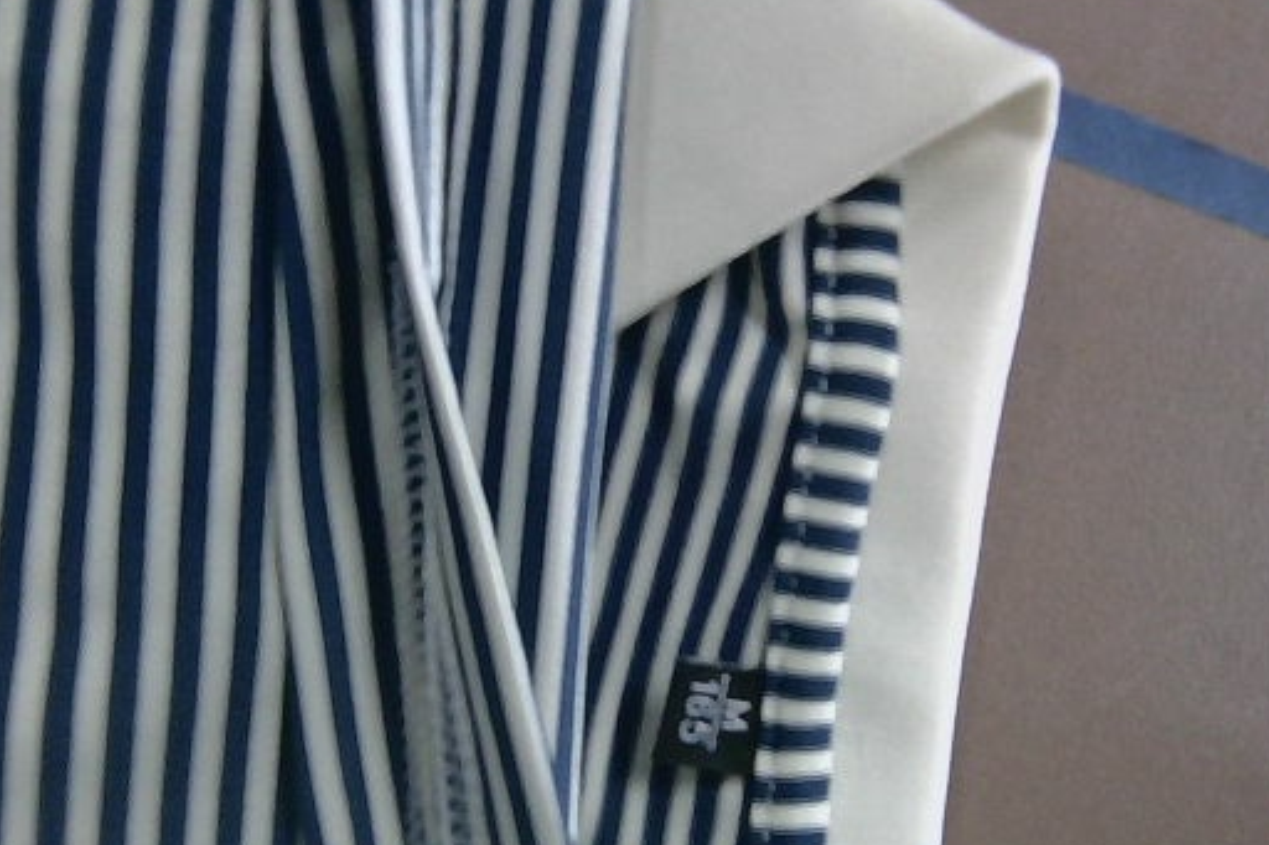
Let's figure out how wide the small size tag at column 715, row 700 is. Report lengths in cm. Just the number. 1.3
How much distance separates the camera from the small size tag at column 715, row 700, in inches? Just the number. 5.8
